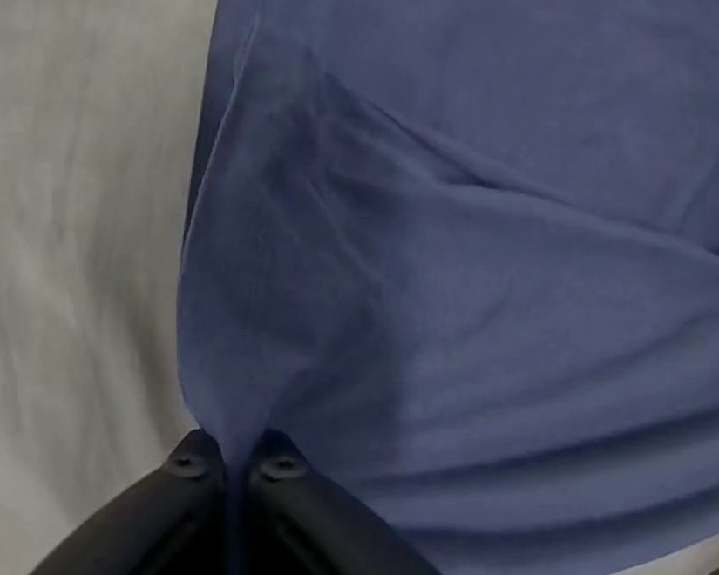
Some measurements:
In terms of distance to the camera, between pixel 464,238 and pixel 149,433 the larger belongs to pixel 464,238.
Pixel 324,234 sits 16 cm from the camera.
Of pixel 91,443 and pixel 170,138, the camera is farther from pixel 170,138.
